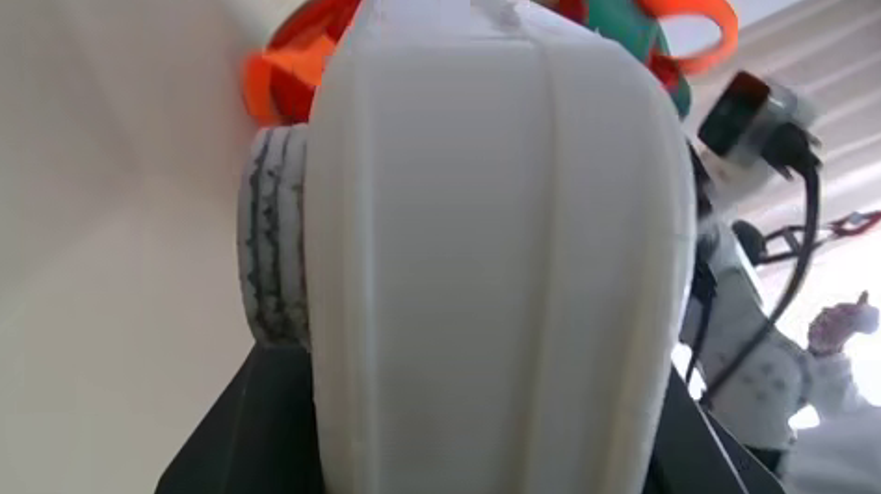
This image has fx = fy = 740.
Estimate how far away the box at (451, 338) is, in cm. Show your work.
Physical size ≈ 2.9 cm
Endpoints: (311, 338), (675, 338)
Size in the image = 675 - 311 = 364 px
Depth = focal length · physical size / size in the image = 740 · 2.9 / 364 = 5.9 cm
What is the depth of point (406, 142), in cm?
5.8
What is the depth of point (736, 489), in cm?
6.1
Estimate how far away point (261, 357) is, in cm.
7.9
